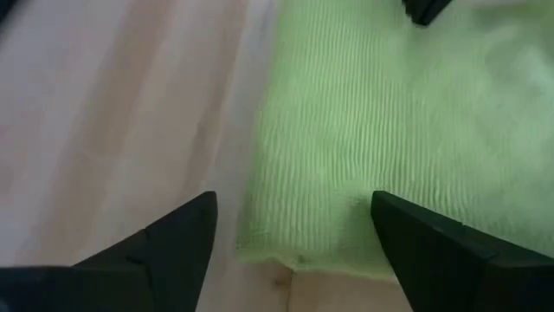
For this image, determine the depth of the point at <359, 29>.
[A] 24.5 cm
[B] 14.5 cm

[B] 14.5 cm

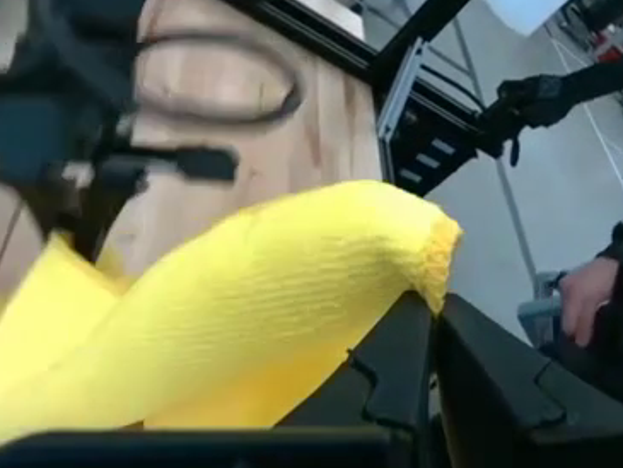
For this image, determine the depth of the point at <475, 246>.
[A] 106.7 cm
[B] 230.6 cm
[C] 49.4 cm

[B] 230.6 cm

